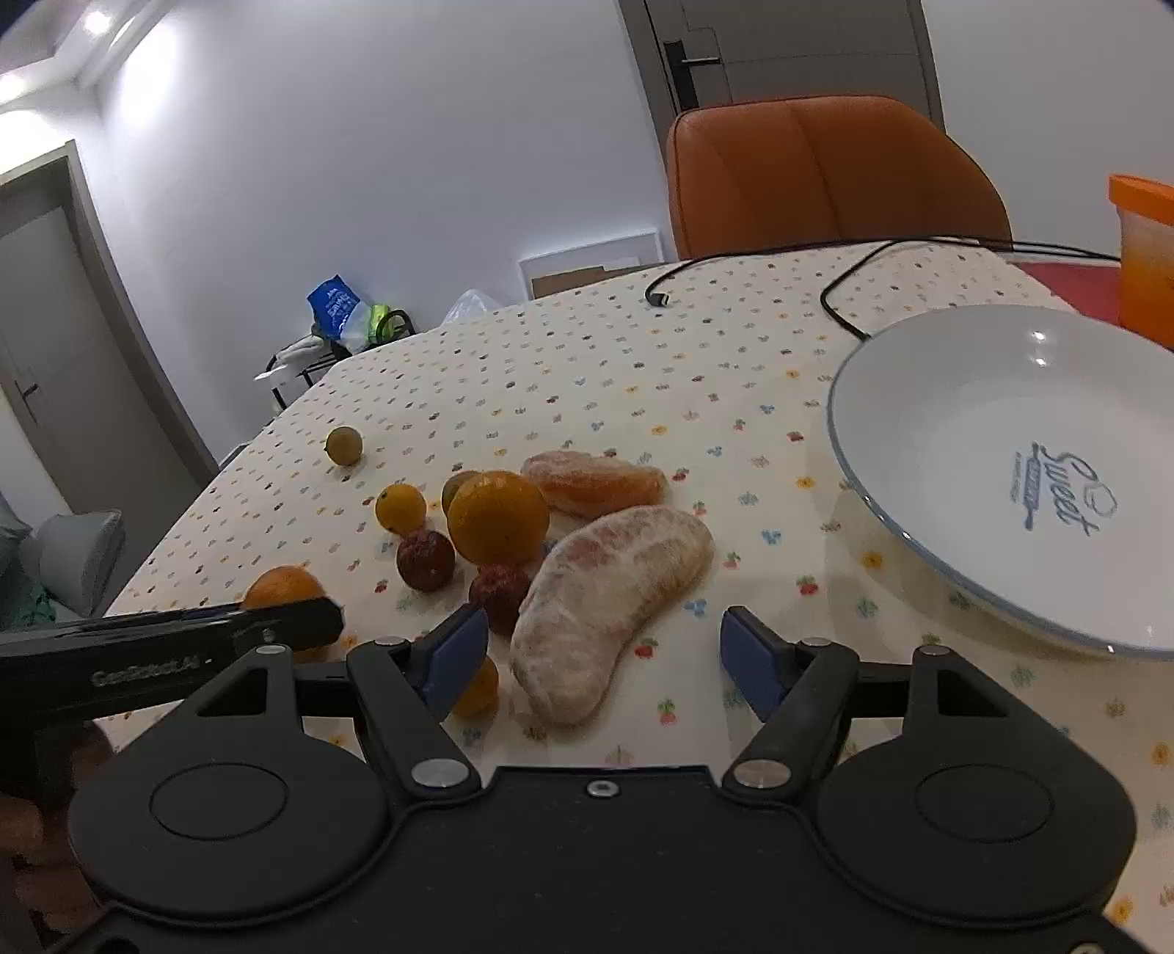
Viewed in portrait after a clockwise quarter-turn, does the white bowl at pixel (954, 382) lie toward the top or bottom?
bottom
From which side should air be blown at the white bowl at pixel (954, 382) to move it toward the photo's middle, left or right?
right
